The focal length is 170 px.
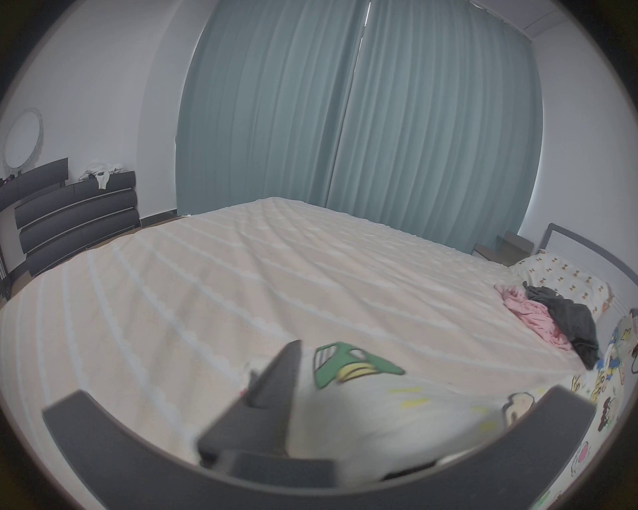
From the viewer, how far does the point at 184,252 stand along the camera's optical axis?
0.334 meters

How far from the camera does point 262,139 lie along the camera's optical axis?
114.3cm

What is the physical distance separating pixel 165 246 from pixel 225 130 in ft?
4.605

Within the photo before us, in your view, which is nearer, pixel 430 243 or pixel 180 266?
pixel 180 266

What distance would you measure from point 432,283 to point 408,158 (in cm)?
96.2

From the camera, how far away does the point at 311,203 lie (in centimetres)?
124.7

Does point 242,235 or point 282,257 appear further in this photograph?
point 242,235

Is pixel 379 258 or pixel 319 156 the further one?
pixel 319 156

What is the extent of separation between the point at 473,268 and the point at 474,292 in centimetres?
32.6

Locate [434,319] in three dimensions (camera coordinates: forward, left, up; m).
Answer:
(0.292, -0.231, -0.128)

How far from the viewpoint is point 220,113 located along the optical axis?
1105mm

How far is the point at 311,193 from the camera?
47.67 inches

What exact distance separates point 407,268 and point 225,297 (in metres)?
0.477

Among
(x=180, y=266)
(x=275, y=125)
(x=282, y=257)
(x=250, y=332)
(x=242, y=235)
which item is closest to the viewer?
(x=250, y=332)

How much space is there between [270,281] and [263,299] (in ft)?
0.165

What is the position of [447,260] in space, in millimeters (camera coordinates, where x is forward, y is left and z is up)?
(645, -562, -23)

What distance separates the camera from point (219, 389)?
13.1 cm

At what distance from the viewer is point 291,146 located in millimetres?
1117

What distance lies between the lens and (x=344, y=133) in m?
1.012

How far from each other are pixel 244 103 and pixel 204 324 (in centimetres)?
162.6

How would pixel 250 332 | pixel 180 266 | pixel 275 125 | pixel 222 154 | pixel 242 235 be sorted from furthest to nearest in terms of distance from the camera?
1. pixel 222 154
2. pixel 275 125
3. pixel 242 235
4. pixel 180 266
5. pixel 250 332

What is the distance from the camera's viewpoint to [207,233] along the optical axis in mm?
442

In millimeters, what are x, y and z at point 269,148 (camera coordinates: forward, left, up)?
(1157, 373, 813)
